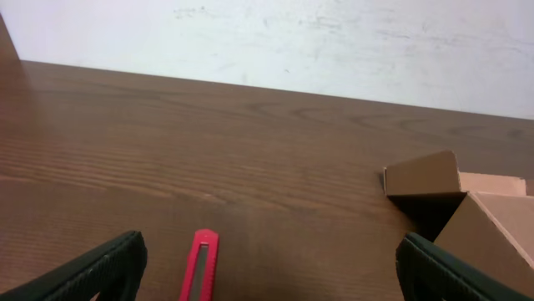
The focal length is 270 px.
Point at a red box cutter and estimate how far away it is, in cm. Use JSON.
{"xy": [197, 287], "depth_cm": 22.8}
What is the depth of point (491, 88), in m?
0.556
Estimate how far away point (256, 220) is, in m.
0.298
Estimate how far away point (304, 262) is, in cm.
26.3
